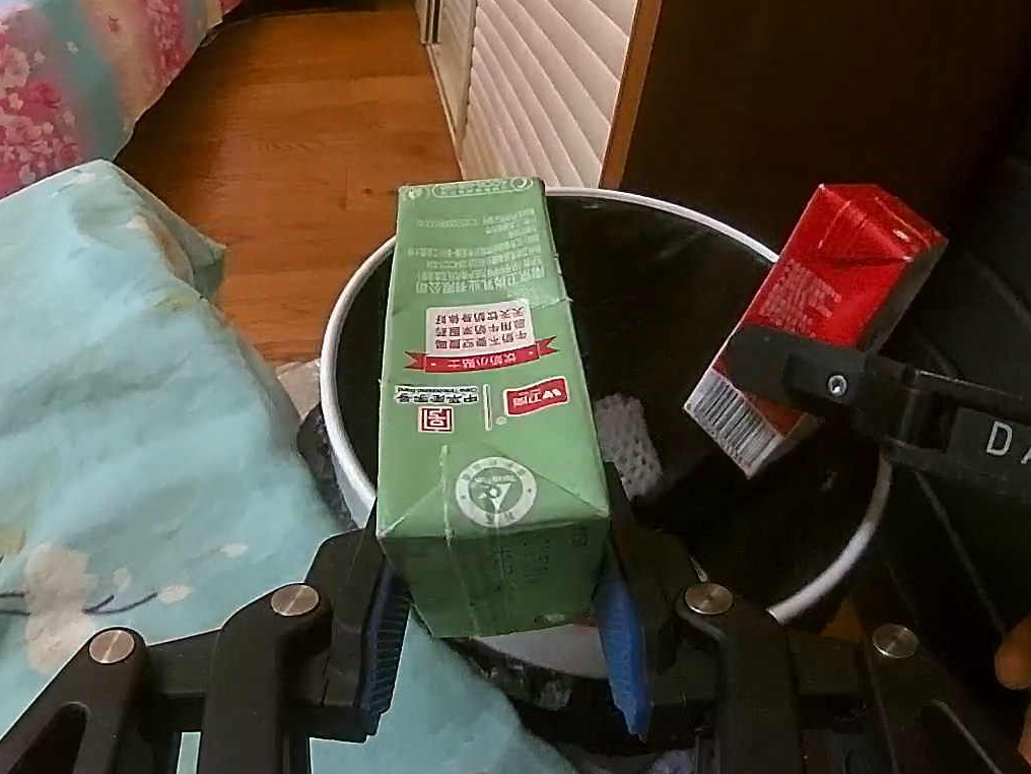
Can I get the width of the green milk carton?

It's about 0.031 m across.

